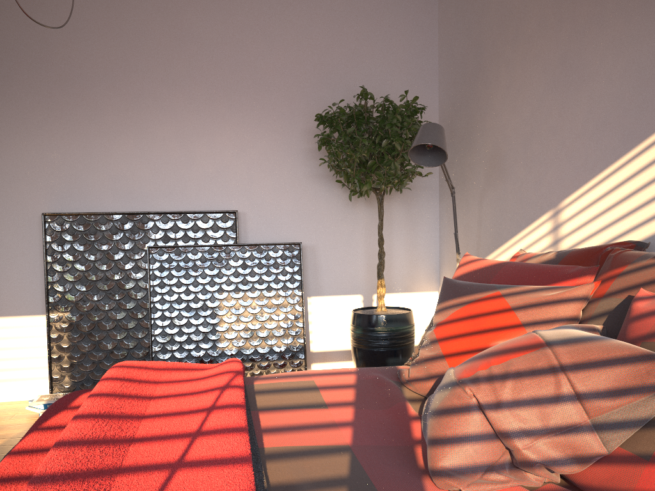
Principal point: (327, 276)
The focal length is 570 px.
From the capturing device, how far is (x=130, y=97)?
378 cm

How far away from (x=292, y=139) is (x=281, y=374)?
2273 millimetres

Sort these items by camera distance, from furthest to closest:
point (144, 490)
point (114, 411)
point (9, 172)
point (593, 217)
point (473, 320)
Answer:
point (9, 172)
point (593, 217)
point (473, 320)
point (114, 411)
point (144, 490)

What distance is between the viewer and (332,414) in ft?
5.61

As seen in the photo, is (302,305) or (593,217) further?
(302,305)

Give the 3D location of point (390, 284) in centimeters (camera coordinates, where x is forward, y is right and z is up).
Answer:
(422, 47, -6)

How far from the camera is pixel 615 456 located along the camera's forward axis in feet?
3.90

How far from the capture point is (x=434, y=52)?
4.15 m

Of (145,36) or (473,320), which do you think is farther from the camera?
(145,36)

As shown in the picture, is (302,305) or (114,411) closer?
(114,411)

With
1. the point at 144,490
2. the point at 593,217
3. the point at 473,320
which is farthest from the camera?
the point at 593,217

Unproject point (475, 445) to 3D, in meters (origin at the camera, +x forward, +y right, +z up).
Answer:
(1.27, 0.33, -0.38)

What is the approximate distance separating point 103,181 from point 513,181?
2614 mm

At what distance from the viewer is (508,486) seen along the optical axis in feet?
4.00

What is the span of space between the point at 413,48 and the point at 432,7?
1.07ft

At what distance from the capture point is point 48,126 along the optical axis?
3.70 m

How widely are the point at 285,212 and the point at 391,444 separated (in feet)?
8.88

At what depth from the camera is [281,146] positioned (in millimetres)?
3988

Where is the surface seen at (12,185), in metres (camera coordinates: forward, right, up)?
(3.68, -2.05, 0.60)

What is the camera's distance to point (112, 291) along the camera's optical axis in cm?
374

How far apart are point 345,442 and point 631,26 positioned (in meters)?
1.97

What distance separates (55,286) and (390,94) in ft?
8.70

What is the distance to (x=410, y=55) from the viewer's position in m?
4.11
